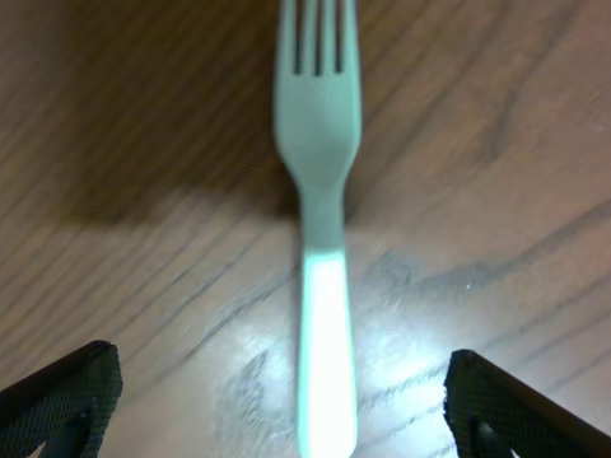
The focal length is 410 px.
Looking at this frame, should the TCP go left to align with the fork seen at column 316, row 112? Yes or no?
No.
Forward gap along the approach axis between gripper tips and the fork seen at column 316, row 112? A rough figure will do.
~2 inches.
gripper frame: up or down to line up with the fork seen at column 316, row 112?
Up.
